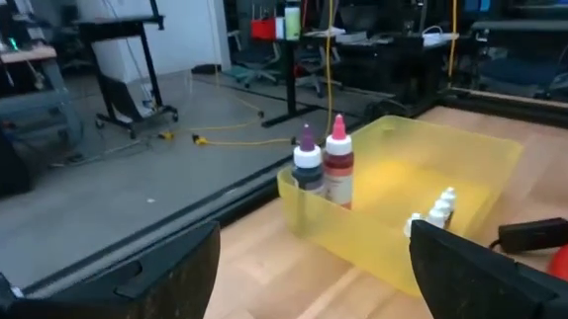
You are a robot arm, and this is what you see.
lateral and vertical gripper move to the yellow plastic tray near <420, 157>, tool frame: 18.7 centimeters to the right and 7.5 centimeters down
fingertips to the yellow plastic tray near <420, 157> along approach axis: 36.7 centimeters
